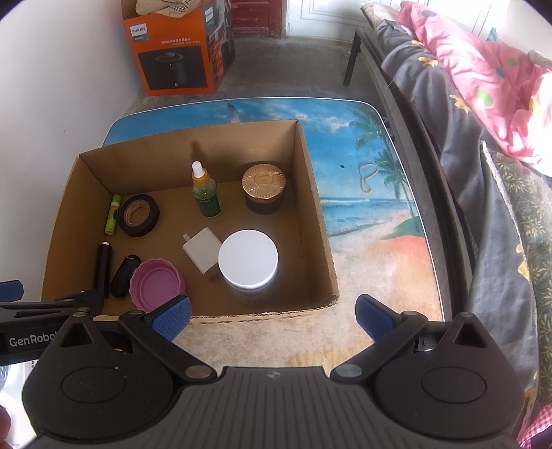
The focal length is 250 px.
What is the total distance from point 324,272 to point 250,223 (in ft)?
0.497

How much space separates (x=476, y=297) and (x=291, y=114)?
0.438 m

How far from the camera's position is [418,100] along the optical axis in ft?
1.506

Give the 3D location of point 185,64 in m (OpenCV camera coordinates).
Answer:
(-0.431, -0.820, 0.991)

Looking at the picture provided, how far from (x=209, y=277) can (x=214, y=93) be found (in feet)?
3.878

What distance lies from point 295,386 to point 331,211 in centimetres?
31.9

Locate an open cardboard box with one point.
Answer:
(313, 193)

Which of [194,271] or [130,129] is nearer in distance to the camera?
[194,271]

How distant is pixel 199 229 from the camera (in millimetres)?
336

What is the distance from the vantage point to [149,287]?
0.293m

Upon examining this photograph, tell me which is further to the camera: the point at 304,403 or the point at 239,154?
the point at 239,154

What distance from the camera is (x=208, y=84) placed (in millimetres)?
1113

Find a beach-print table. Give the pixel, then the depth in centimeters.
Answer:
(372, 213), 35.5 centimeters

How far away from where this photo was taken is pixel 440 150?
40.7cm

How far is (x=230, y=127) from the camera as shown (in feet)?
0.918

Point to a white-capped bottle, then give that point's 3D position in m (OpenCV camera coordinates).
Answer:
[249, 266], at (-0.020, 0.025, 0.209)

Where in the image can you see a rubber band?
(364, 178)

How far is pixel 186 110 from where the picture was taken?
0.449m

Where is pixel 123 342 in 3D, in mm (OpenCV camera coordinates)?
(-52, 37, 72)

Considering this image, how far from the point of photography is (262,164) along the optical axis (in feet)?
1.085
